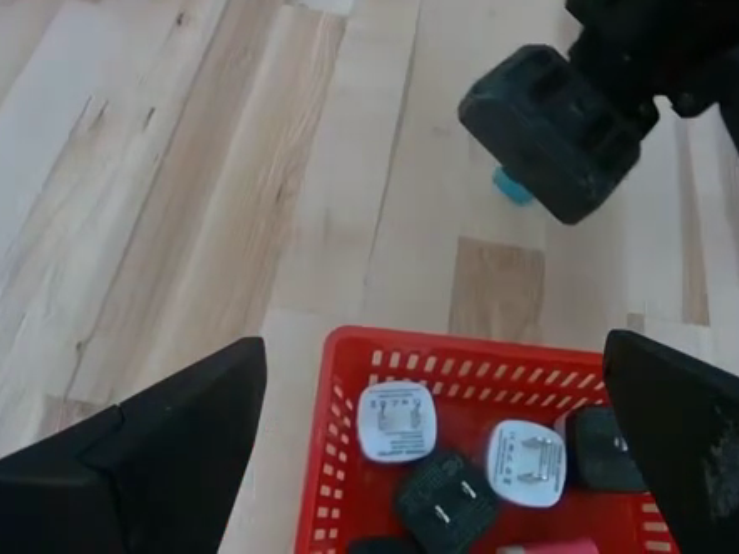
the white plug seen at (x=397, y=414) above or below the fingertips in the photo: Below.
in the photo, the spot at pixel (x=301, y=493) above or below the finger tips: Below.
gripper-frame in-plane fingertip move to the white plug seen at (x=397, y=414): Left by 0.8cm; down by 7.1cm.
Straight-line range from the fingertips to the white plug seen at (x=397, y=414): 10.6cm.
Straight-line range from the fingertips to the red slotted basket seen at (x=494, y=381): 11.8cm.
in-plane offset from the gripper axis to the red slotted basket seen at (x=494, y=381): Right by 3.1cm; down by 6.6cm.
